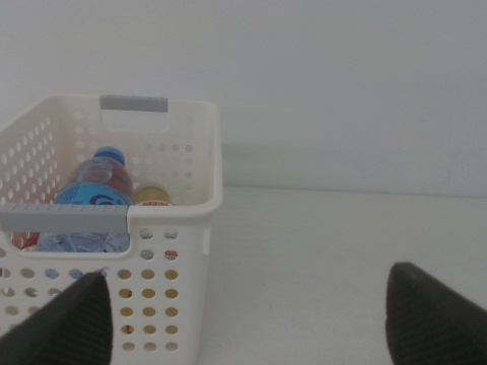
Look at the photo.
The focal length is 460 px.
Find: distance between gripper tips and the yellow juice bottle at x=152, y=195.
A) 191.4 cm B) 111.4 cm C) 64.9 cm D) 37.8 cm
D
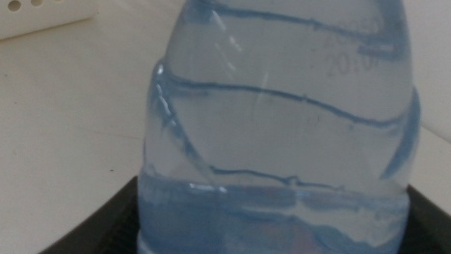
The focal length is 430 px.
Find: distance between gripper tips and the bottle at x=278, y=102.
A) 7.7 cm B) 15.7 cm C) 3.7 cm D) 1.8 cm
B
